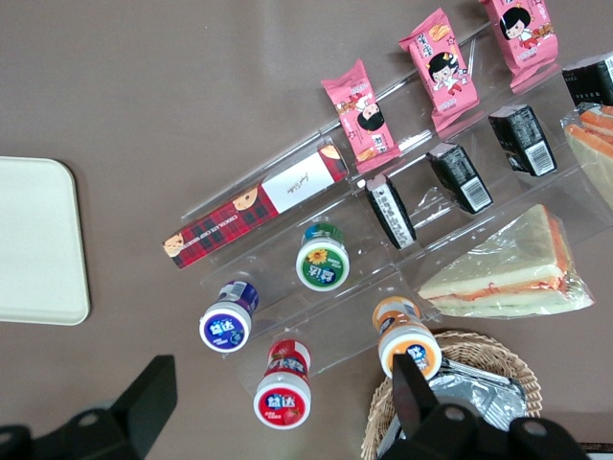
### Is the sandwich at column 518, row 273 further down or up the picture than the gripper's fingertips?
up

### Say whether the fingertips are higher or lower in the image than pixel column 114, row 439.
higher

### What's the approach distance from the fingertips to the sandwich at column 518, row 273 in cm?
15.1 cm

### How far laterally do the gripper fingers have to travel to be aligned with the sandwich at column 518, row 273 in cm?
right 18.1 cm

